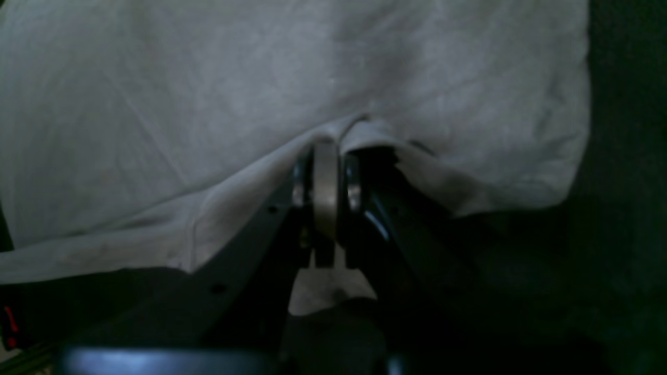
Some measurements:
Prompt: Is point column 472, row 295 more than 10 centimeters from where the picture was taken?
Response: No.

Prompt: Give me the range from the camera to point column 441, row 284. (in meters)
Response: 0.059 meters.

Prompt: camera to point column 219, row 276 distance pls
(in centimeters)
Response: 6.1 centimeters.

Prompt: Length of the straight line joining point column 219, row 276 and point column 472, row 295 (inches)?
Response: 2.1 inches.

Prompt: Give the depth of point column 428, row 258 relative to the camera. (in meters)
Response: 0.065 meters.

